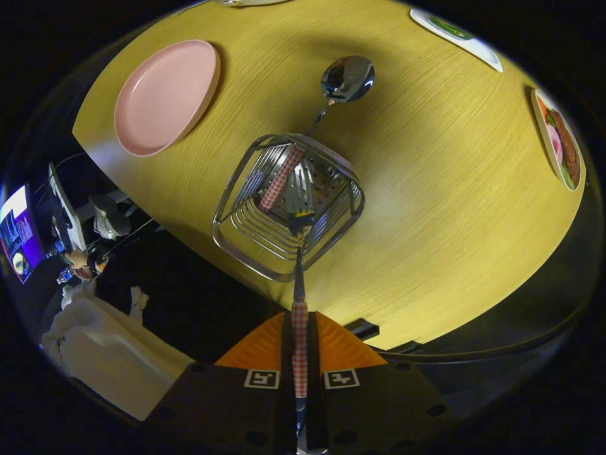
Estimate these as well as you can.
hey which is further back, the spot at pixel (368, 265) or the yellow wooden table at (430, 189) Of the spot at pixel (368, 265) and the yellow wooden table at (430, 189), the one with the larger depth is the spot at pixel (368, 265).
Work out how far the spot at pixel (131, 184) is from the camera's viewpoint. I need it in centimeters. The camera sees the spot at pixel (131, 184) at a depth of 26.9 centimetres.
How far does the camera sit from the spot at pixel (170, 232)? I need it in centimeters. Along the camera's viewing axis, the spot at pixel (170, 232) is 30.8 centimetres out.
